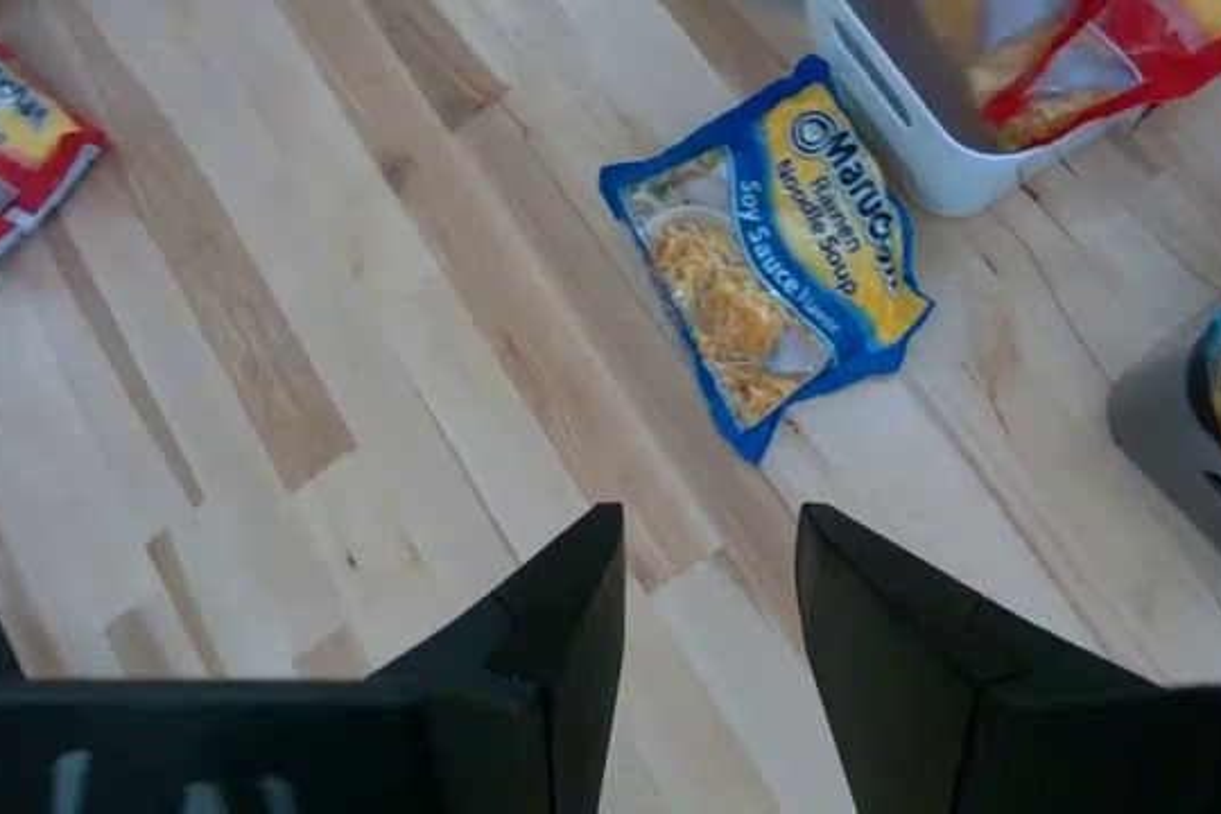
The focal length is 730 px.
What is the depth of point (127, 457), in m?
0.406
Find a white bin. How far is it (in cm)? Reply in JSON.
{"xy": [955, 177], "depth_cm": 29.6}
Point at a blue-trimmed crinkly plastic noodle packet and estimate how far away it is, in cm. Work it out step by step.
Location: (767, 222)
Edges: (706, 125), (847, 384)
Size in pixels = √((847 - 706)² + (384 - 125)²) = 295 px
True size ≈ 13.8 cm
Distance from the camera = focal length × true size / size in pixels = 730 × 13.8 / 295 = 34.1 cm
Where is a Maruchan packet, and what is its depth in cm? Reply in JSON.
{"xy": [5, 148], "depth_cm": 40.4}
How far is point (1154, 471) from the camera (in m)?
0.306
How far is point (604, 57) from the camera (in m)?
0.387
